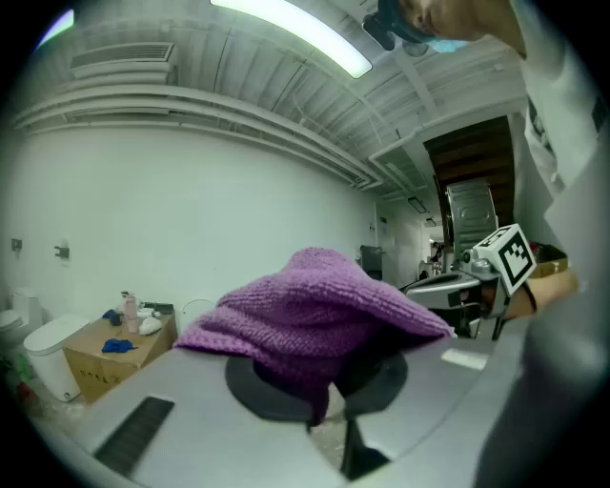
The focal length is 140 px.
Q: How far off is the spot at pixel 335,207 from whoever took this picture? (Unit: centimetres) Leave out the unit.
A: 214.0
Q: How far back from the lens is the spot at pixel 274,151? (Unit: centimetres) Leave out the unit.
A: 164.2
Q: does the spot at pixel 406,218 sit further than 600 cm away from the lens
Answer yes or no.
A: no
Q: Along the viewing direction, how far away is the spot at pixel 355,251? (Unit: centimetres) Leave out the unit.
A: 231.9
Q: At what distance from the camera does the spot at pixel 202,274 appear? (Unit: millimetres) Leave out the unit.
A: 1160
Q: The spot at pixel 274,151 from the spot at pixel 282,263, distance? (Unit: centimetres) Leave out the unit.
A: 142.5
